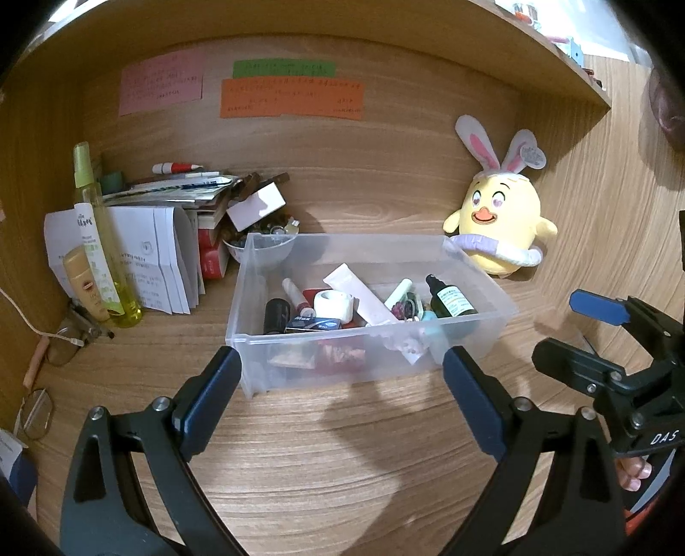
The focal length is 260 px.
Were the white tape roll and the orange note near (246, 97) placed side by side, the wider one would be the orange note.
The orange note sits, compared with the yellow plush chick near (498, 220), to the left in the photo.
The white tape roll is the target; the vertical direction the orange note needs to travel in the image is down.
